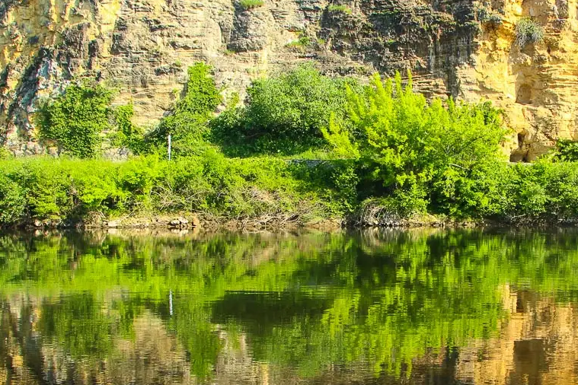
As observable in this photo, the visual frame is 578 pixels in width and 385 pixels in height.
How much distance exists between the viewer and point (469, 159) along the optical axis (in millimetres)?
40447

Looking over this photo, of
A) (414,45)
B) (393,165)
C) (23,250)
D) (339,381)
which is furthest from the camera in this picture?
(414,45)

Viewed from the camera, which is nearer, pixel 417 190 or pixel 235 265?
pixel 235 265

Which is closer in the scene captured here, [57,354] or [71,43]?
[57,354]

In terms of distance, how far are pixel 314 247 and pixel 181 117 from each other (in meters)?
18.4

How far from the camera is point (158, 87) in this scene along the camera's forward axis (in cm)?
4785

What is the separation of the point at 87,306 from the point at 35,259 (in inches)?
405

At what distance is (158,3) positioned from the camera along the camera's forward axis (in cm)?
4960

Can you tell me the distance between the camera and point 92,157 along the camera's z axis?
4609 cm

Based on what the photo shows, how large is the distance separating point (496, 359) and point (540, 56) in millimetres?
36483

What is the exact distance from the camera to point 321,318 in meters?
15.2

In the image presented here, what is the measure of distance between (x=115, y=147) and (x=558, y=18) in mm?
24295

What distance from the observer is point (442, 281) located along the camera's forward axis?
19.8 m

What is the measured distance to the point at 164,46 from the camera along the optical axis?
4879cm

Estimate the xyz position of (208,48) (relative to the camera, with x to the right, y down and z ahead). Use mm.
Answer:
(-4354, -7922, 48888)

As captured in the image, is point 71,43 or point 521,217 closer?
point 521,217

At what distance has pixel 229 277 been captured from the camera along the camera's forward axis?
21.4 meters

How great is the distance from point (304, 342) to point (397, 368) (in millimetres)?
2170

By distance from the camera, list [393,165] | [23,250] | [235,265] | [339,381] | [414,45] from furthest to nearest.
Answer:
[414,45], [393,165], [23,250], [235,265], [339,381]

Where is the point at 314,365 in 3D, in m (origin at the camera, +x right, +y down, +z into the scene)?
(0.35, 2.34, 11.66)

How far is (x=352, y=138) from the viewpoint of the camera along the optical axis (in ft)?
140

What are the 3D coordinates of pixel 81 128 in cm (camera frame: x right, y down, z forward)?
(-1069, -331, 4680)

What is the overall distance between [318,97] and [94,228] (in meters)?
13.0
